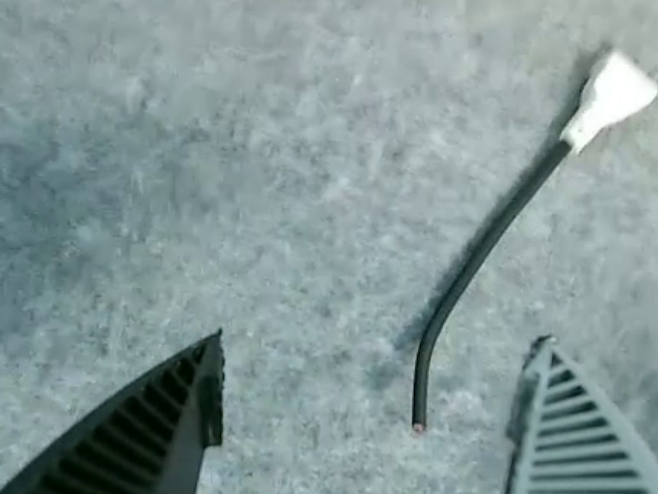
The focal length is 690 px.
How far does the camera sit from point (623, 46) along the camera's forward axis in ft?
0.986

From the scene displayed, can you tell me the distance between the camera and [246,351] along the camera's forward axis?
252 millimetres

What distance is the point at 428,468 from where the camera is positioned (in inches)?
8.55

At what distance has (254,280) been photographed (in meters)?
0.268

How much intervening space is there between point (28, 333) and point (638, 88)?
0.259 metres

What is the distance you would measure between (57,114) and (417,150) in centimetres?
14.9

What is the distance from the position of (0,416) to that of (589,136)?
24.8cm

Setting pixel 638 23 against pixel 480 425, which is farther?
pixel 638 23

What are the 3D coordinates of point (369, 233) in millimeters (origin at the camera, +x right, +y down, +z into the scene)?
(16, -5, 270)

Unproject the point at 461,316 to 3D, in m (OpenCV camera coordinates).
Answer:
(0.045, 0.024, 0.244)

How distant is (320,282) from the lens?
0.262 m

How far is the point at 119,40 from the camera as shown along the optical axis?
29.0 cm

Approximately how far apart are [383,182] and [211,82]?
0.283 ft

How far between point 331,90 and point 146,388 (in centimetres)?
21.7

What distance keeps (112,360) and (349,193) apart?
11.4 centimetres

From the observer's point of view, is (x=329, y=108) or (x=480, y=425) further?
(x=329, y=108)

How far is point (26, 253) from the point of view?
27.2cm

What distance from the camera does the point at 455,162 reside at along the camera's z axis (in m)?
0.281

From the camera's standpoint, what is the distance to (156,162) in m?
0.287

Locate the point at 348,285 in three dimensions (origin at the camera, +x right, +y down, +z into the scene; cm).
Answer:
(0.7, 1.4, 25.9)
